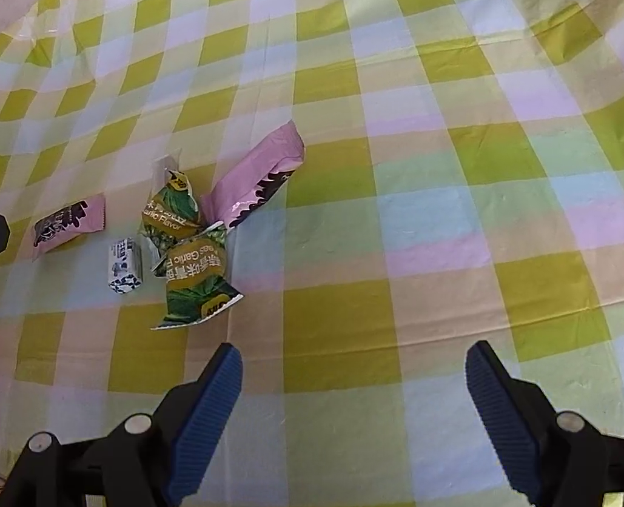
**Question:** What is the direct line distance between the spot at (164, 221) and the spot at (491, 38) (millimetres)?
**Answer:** 309

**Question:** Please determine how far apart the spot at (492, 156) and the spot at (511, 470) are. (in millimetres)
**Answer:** 205

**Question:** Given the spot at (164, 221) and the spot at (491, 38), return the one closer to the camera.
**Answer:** spot at (164, 221)

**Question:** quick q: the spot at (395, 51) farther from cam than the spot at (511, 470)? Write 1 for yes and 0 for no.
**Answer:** 1

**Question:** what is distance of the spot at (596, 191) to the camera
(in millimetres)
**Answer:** 188

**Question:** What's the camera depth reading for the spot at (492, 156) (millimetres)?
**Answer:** 220

